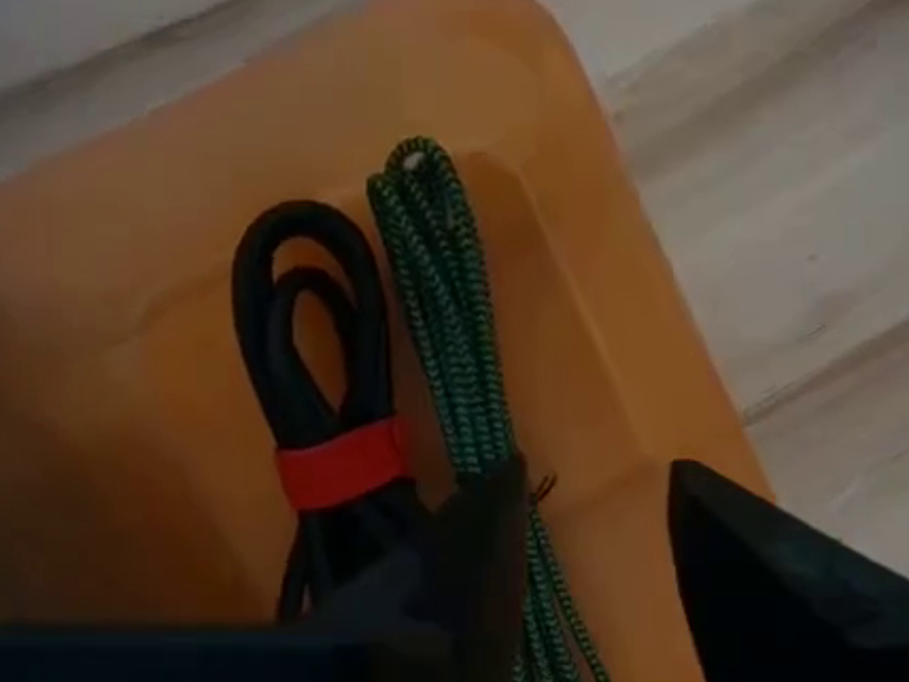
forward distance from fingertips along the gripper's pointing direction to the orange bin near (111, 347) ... 2.6 inches.
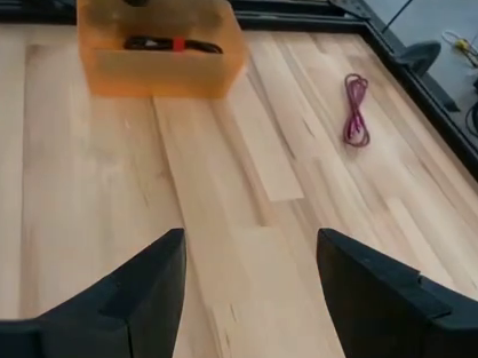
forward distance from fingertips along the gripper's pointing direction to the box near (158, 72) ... 12.7 inches.
